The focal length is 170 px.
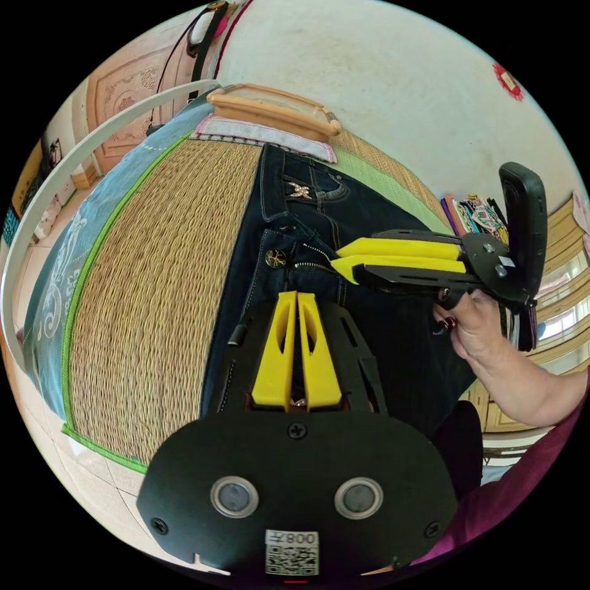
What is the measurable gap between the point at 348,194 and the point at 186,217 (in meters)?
0.335

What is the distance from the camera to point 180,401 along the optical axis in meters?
0.149

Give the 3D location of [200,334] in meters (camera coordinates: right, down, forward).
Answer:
(-0.116, 0.041, 0.184)

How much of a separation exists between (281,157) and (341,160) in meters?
0.278

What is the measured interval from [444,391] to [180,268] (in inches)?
21.55

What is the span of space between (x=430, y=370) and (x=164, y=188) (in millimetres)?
604

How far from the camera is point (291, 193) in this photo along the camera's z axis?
11.07 inches

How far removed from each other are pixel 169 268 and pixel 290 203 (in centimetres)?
21.4

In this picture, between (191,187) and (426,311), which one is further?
(426,311)

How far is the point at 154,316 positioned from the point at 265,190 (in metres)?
0.249

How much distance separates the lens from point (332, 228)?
0.278m

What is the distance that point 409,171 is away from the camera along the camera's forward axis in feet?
2.517

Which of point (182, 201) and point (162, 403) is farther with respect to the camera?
point (182, 201)

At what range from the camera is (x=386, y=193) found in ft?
1.627

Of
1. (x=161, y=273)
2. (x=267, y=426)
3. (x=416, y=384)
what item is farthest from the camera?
(x=416, y=384)

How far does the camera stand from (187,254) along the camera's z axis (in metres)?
0.201

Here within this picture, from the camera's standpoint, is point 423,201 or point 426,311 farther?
point 423,201

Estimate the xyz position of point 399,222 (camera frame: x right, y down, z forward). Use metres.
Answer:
(0.272, -0.209, 0.397)

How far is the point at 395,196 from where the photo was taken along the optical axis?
521 mm

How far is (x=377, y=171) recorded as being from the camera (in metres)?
0.537

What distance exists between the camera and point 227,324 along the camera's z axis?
0.191 m

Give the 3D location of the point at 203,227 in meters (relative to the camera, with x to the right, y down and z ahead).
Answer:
(-0.140, -0.107, 0.221)

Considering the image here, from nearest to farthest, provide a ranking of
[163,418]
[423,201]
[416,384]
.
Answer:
[163,418]
[416,384]
[423,201]
